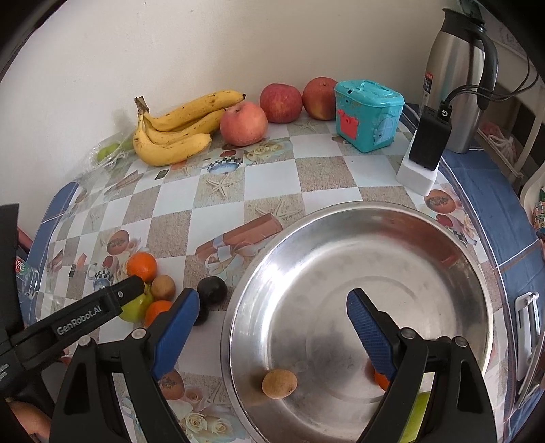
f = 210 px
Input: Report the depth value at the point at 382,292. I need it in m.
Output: Looking through the camera, the point at 382,292 is about 0.160 m away.
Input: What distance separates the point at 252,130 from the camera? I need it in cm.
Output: Measured from the camera, the point at 252,130 is 26.4 cm away.
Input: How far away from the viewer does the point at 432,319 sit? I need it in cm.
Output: The camera sees the point at 432,319 at a depth of 13.6 cm.
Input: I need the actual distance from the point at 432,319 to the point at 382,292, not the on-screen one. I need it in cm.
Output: The Euclidean distance from the point at 432,319 to the point at 382,292 measures 5.9 cm.
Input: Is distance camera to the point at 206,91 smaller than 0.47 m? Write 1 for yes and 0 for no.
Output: 1
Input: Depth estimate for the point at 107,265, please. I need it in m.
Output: The camera is separated from the point at 107,265 by 0.225 m.
